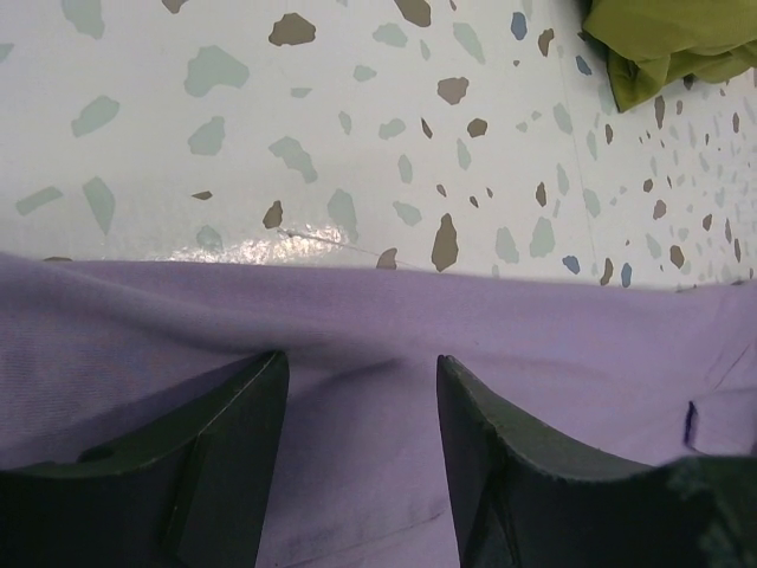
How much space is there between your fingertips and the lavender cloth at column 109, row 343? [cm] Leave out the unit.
7.1
